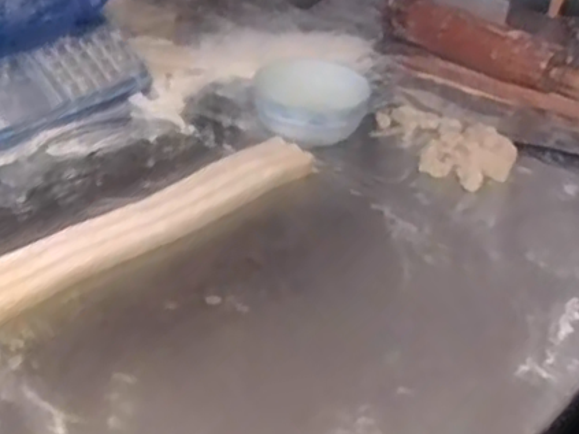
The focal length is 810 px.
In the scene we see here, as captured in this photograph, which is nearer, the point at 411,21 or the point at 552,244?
the point at 552,244

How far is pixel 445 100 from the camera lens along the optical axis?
1212 mm

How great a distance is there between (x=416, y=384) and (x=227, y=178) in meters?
0.321

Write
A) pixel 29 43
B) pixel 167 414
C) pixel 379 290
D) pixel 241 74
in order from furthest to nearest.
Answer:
pixel 241 74, pixel 29 43, pixel 379 290, pixel 167 414

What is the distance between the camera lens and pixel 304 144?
3.280ft

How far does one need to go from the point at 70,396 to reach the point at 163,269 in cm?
16.8

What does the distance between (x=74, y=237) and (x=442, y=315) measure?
0.372m

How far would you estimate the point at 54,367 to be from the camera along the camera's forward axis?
2.282ft

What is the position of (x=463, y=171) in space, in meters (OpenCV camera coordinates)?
(0.215, -0.056, 1.011)

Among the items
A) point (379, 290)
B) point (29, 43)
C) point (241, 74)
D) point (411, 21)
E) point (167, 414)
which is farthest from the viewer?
point (411, 21)

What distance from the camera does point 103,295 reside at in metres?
0.761

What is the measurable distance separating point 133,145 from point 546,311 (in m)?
0.529

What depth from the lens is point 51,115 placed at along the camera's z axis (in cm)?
101.3

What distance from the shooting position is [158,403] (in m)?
0.673

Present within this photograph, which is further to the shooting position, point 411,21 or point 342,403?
point 411,21

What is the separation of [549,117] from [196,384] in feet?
2.410

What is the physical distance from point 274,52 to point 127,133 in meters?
0.319

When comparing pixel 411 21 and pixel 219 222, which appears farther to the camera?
pixel 411 21

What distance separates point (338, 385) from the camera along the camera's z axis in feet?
2.317

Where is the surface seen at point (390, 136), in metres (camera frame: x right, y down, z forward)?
(0.135, -0.108, 1.091)

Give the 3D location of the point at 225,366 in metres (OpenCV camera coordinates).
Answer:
(-0.056, 0.130, 0.714)

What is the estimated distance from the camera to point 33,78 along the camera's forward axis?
102.3cm

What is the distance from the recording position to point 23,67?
1028 mm
